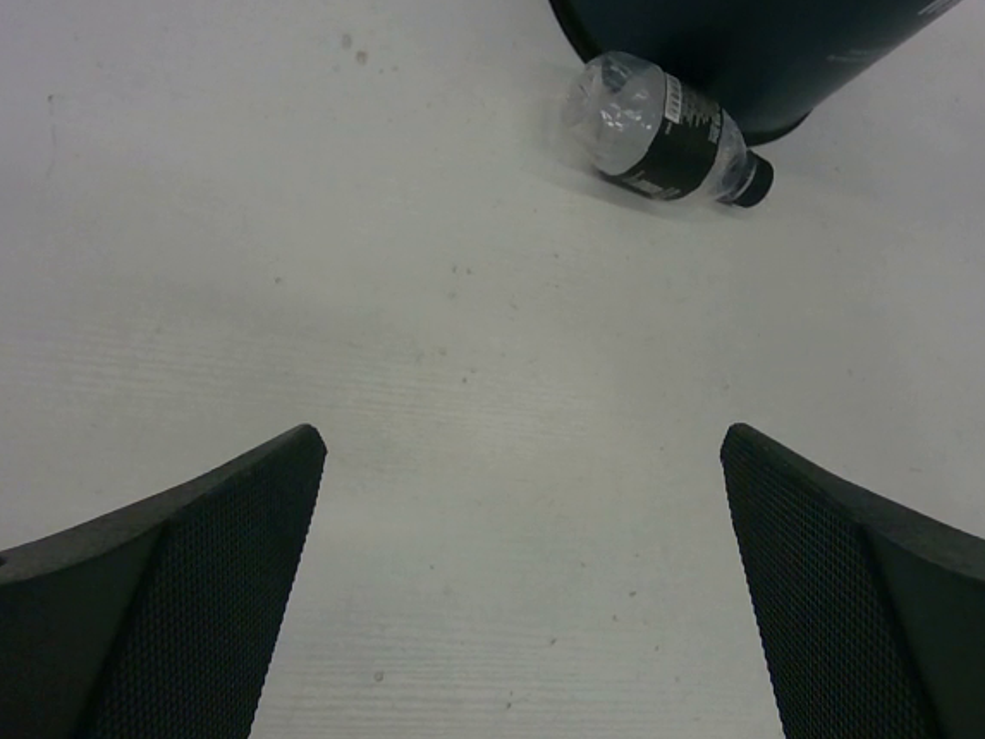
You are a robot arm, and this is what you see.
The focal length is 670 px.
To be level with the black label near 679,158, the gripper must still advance 241mm.
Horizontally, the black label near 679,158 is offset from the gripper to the right.
